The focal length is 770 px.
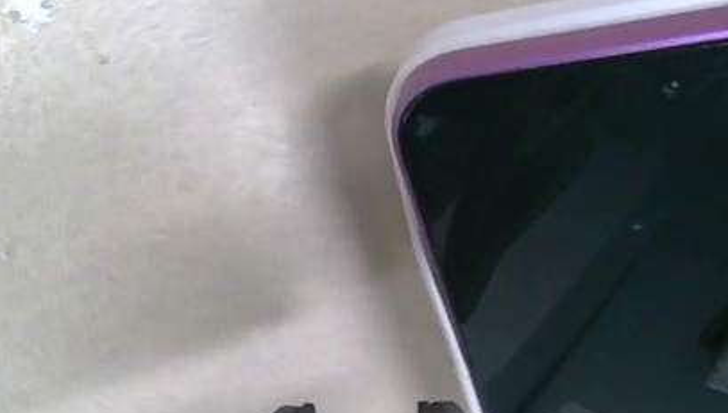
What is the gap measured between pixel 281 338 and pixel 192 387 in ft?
0.071

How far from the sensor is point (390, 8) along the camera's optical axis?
15.4 centimetres

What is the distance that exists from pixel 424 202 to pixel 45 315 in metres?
0.076

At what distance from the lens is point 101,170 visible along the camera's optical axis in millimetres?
143

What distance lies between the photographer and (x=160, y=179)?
147 mm

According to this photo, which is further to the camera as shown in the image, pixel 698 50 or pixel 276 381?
pixel 276 381

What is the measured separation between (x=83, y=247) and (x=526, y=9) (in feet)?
0.294

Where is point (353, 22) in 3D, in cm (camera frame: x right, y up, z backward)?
(-0.2, 3.5, -15.2)

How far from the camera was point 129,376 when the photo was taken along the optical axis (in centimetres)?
15.8

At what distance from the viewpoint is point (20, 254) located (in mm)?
142

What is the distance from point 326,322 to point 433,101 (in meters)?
0.073

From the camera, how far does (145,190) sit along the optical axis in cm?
14.7

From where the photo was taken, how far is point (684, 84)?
0.354 ft

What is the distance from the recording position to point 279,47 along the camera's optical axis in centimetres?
14.8

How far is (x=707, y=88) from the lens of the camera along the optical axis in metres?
0.107

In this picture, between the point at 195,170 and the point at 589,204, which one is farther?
the point at 195,170

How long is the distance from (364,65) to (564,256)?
5.6 cm

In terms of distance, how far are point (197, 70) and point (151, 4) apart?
0.044 feet

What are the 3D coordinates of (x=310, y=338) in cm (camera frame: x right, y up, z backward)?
(-1.2, -3.0, -17.3)

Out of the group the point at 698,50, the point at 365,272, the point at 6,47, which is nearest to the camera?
the point at 698,50

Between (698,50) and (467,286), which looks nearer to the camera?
(698,50)

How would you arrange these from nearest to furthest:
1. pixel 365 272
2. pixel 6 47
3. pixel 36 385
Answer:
pixel 6 47, pixel 36 385, pixel 365 272

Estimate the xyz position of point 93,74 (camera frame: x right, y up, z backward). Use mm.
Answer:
(-46, 22, -137)
